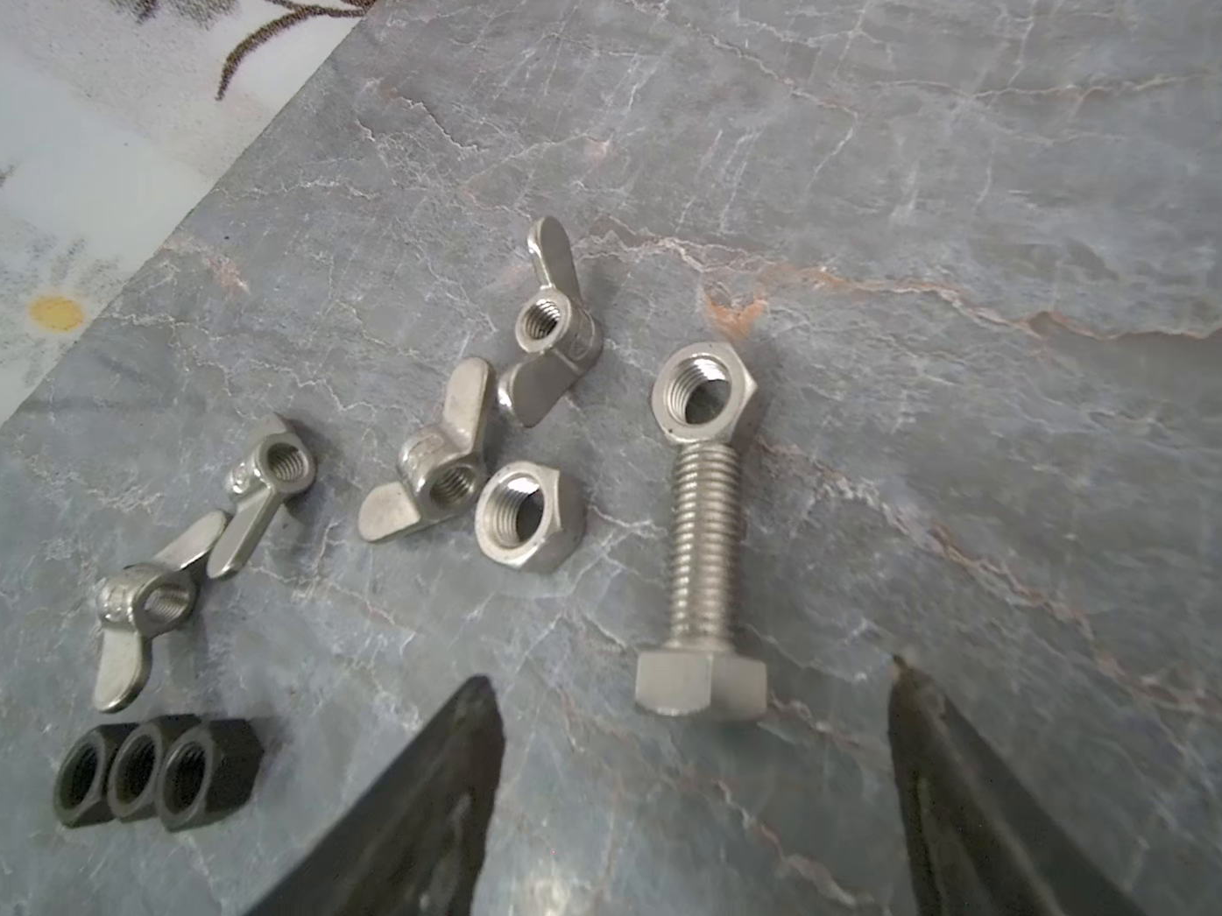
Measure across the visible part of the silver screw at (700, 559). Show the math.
Real size ≈ 7.1 cm
Endpoints: (700, 344), (700, 715)
Size in the image = 715 − 344 = 371 px
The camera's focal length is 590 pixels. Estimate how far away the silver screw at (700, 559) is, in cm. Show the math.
Depth = focal length × real size / size in the image = 590 × 7.1 / 371 = 11.3 cm
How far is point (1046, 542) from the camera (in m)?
0.110
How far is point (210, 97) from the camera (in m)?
0.315
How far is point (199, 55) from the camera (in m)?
0.304
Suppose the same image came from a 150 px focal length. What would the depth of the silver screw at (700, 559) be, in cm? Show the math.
Depth = focal length × real size / size in the image = 150 × 7.1 / 371 = 2.9 cm
